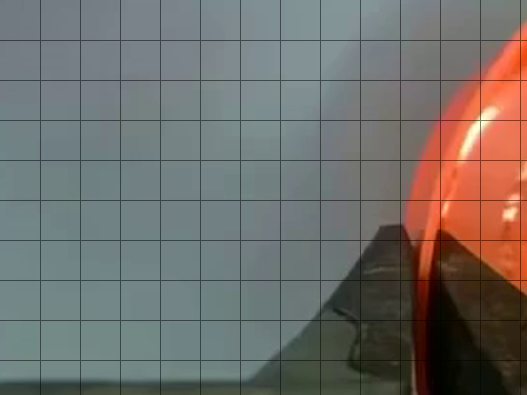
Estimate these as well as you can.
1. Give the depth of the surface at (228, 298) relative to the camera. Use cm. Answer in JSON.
{"value_cm": 13.9}
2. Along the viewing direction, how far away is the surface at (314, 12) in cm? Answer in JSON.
{"value_cm": 13.7}
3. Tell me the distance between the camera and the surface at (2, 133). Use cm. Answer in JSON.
{"value_cm": 12.9}
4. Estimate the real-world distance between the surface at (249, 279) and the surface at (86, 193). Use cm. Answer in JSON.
{"value_cm": 3.8}
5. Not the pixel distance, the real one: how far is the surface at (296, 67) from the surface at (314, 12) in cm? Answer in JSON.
{"value_cm": 1.3}
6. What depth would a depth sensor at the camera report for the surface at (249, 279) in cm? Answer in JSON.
{"value_cm": 13.9}
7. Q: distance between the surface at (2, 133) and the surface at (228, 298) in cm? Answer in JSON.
{"value_cm": 5.6}
